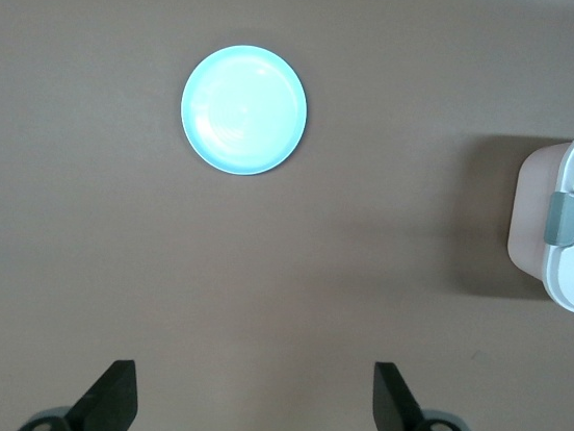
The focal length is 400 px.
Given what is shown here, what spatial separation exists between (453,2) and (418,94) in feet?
0.452

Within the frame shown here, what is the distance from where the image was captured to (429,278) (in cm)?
65.4

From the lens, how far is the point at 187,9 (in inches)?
23.56

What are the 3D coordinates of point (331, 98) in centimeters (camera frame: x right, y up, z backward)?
(6.6, 17.6, -61.8)

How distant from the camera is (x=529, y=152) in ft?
2.076

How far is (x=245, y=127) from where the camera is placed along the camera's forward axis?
2.013ft

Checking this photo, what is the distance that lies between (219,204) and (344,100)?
0.815ft

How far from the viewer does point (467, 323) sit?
66.5 centimetres

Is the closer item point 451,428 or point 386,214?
point 451,428

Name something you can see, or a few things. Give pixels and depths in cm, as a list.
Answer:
- blue plate [243, 108]: 61.1 cm

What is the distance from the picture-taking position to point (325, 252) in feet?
2.117

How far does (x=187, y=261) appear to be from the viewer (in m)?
0.643

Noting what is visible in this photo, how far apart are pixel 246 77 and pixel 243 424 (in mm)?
570

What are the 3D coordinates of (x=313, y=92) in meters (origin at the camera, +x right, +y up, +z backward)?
(0.040, 0.185, -0.616)

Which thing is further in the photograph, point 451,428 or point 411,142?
point 411,142

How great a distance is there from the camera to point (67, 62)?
603mm

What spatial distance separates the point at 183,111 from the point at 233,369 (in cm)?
42.1

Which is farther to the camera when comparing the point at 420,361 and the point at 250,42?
the point at 420,361
